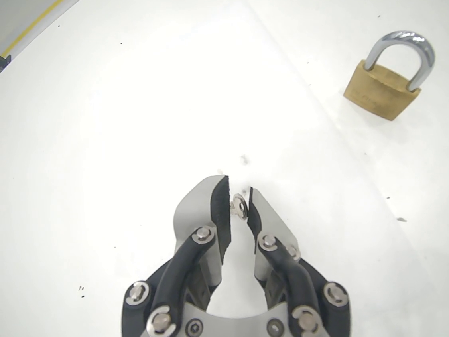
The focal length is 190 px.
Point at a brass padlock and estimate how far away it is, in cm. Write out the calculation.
Pixel: (375, 87)
Edges: (371, 112), (413, 32)
Span in the image = sqrt((413 - 371)^2 + (112 - 32)^2) = 90 px
Actual span ≈ 6.0 cm
Depth = focal length * actual span / span in the image = 190 * 6.0 / 90 = 12.7 cm
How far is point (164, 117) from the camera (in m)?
0.189
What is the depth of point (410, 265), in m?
0.130
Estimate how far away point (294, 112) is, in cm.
16.4
